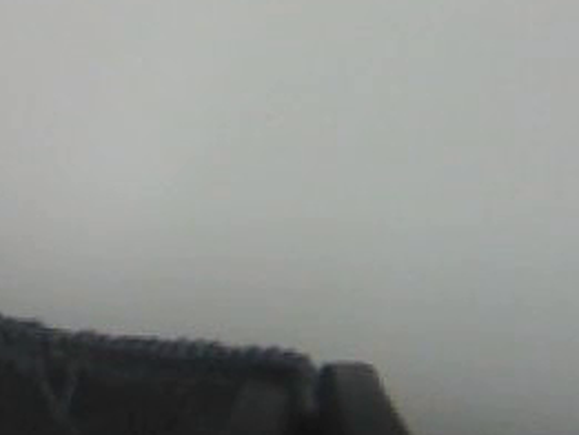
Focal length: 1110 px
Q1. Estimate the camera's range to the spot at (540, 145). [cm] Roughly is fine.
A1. 20

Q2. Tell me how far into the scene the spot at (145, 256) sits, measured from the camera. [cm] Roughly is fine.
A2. 21

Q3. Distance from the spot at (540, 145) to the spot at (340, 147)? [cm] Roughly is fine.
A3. 4

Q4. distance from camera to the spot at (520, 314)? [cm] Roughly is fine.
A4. 18

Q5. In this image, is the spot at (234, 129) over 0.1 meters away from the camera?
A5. yes

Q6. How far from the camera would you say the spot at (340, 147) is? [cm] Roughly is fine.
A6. 21

